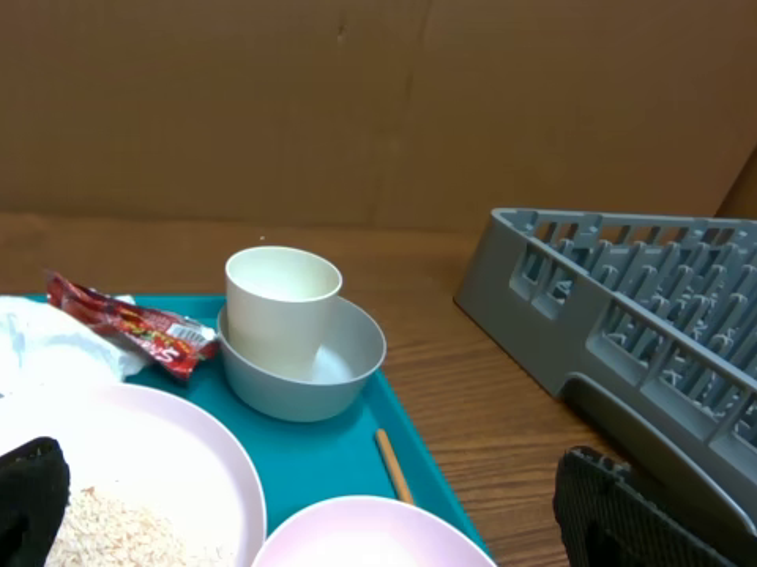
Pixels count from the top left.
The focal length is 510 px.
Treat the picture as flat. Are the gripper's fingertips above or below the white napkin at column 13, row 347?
below
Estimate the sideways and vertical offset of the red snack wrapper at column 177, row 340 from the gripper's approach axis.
9.3 centimeters to the left, 11.5 centimeters down
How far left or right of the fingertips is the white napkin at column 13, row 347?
19.4 centimeters to the left
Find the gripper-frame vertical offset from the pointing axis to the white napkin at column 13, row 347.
10.8 centimeters down
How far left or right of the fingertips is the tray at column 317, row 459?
0.3 centimeters to the right
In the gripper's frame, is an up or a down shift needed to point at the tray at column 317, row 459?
down
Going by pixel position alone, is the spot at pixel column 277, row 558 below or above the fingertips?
below
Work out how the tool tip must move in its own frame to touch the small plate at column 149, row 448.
9.2 centimeters to the left, 13.7 centimeters down, 14.7 centimeters forward
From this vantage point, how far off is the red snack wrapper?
34.8 centimeters
